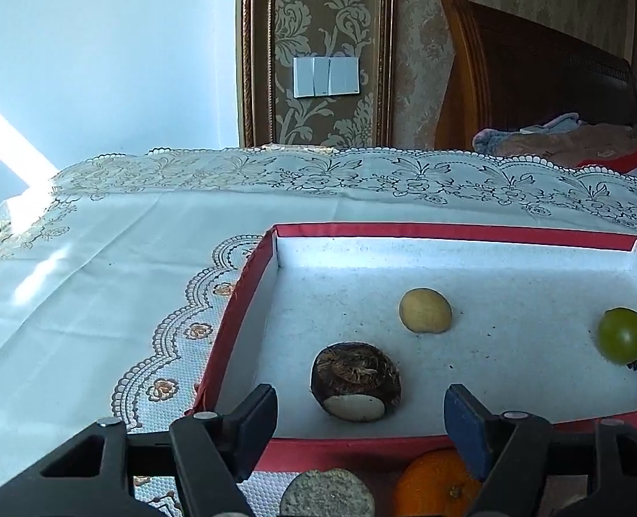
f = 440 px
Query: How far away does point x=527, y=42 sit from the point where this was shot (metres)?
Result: 1.264 metres
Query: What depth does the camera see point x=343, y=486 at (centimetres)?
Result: 13.6 centimetres
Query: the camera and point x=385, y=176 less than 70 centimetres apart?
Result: Yes
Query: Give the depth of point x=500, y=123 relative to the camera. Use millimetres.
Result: 1194 millimetres
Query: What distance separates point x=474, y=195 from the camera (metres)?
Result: 0.492 metres
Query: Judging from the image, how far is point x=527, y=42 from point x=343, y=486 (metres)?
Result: 1.561 metres
